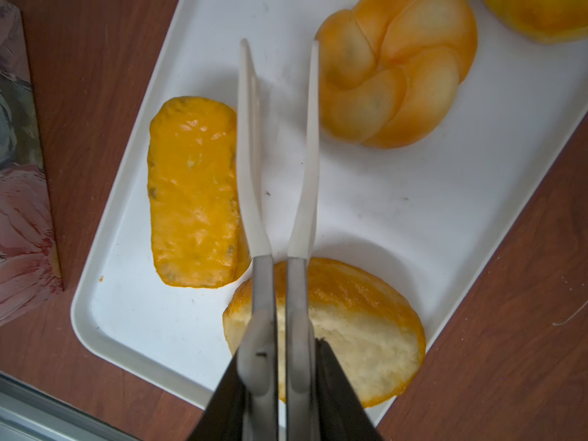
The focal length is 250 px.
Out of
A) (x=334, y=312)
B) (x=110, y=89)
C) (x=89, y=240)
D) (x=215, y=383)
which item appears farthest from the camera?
(x=215, y=383)

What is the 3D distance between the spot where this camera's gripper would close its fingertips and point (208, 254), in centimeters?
7.6

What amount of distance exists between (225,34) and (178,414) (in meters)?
0.298

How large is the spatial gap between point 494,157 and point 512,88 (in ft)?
0.141

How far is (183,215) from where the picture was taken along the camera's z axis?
143 mm

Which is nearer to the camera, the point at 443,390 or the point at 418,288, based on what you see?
the point at 418,288

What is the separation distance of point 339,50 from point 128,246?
0.655ft

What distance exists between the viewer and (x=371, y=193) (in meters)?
0.186

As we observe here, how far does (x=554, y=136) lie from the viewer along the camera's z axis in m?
0.177

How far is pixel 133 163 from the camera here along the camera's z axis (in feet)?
0.590

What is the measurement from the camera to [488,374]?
0.218 metres

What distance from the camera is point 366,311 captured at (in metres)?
0.154

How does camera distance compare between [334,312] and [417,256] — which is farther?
[417,256]

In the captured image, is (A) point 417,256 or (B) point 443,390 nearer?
(A) point 417,256

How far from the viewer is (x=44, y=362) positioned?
0.218 metres

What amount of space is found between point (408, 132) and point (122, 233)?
0.712 feet

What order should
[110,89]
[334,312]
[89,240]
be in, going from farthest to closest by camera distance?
[89,240], [110,89], [334,312]

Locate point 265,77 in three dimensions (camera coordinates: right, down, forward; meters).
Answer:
(-0.020, -0.092, 0.169)

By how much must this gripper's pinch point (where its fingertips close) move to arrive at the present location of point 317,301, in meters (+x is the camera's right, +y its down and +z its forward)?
(0.017, -0.004, 0.054)

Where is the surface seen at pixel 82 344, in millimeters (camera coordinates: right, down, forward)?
(-189, 103, 215)

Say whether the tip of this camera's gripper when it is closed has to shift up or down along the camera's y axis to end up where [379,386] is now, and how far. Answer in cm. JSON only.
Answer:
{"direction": "down", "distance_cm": 4.5}

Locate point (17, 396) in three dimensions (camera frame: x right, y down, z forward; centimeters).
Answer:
(-27.1, 16.1, 23.5)

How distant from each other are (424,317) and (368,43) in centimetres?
18.9

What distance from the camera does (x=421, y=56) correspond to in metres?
0.136

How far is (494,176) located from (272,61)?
0.176 meters

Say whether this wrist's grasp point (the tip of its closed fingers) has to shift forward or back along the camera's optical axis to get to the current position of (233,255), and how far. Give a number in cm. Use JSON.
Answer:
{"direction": "forward", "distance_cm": 5.1}

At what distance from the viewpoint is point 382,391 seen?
155 millimetres
